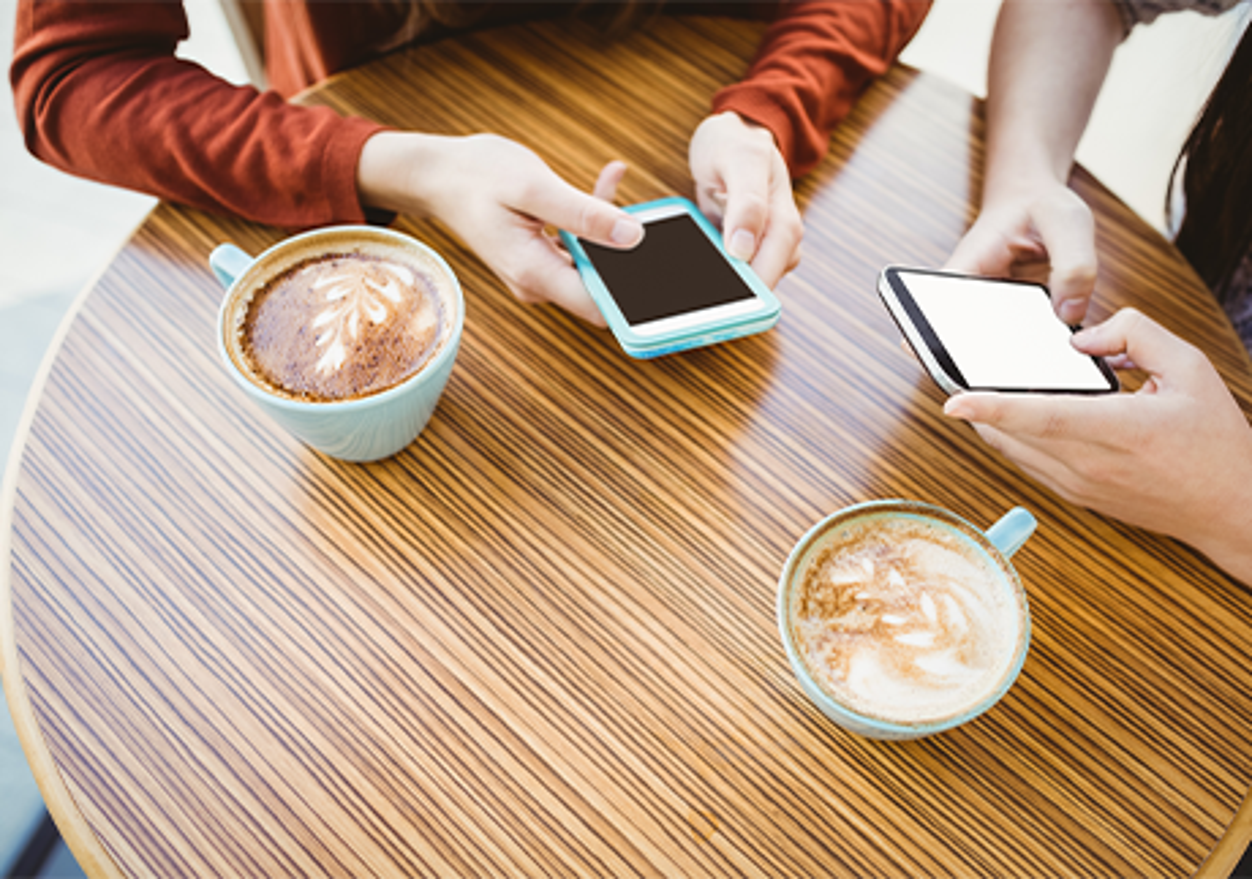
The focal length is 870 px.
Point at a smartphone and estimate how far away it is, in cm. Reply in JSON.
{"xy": [989, 336], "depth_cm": 39.8}
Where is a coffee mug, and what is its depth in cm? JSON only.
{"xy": [341, 415], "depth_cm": 34.0}
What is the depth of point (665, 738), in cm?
34.0
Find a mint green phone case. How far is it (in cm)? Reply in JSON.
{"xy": [687, 333], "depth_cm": 40.3}
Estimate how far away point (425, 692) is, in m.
0.34
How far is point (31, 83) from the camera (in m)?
0.45
